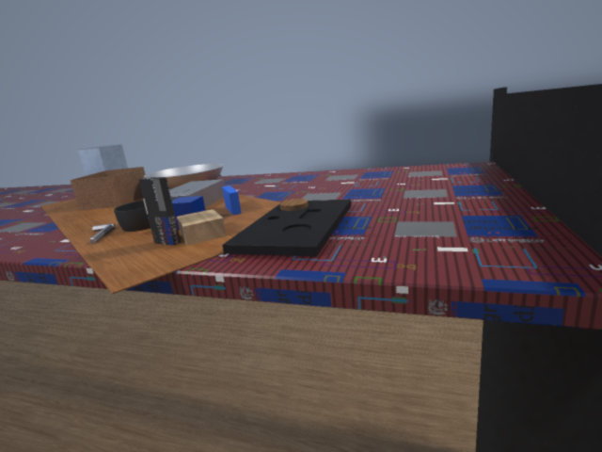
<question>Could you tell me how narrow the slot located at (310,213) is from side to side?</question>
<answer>2 centimeters</answer>
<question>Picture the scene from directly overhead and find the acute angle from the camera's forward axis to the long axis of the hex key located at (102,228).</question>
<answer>8°</answer>
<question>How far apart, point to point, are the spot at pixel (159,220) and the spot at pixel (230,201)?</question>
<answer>13 centimeters</answer>
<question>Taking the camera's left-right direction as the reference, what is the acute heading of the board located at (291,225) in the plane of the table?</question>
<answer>72°</answer>
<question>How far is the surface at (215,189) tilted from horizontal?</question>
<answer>89°</answer>
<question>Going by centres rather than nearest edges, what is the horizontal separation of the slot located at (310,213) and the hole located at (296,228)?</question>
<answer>6 centimeters</answer>
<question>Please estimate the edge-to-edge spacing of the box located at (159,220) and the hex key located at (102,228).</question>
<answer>9 centimeters</answer>
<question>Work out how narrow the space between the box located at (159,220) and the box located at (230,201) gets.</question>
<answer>12 centimeters</answer>
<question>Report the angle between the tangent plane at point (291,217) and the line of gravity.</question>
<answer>90°</answer>
